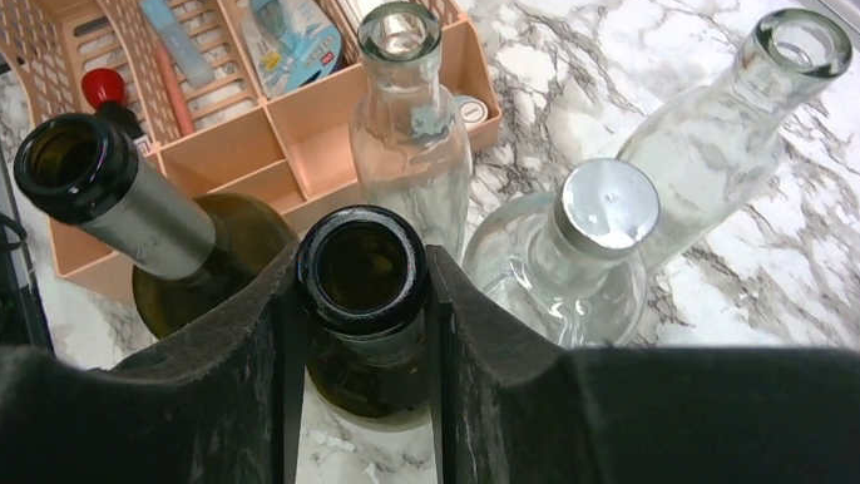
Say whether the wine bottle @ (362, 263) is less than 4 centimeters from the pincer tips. yes
